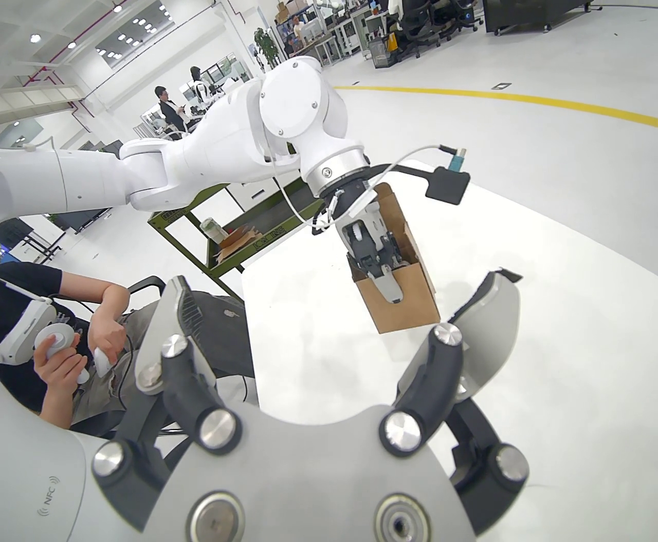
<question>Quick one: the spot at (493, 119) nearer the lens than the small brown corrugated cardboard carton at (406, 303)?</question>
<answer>no</answer>
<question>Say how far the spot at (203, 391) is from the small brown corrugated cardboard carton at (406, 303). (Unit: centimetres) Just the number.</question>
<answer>27.1</answer>
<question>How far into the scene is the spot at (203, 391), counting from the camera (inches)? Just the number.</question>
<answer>2.7</answer>
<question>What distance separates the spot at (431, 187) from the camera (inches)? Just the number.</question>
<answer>9.5</answer>
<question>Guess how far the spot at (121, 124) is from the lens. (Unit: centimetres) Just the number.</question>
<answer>475.9</answer>
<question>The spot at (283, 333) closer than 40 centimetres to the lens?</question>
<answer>no</answer>
